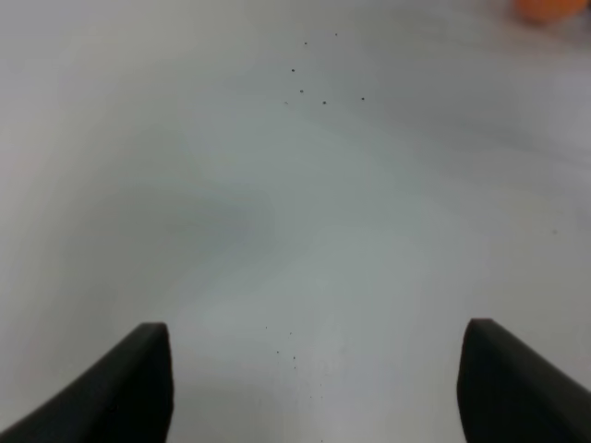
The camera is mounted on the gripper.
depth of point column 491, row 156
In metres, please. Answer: Estimated at 0.451 metres.
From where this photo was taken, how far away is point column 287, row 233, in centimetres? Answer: Its depth is about 40.9 centimetres.
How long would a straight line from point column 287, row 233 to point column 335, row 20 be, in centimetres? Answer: Around 23.1 centimetres.
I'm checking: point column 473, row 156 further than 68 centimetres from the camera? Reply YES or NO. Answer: NO.
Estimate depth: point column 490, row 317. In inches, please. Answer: Around 15.1 inches.
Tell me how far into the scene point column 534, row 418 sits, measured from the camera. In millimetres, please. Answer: The camera is 89 millimetres from point column 534, row 418.
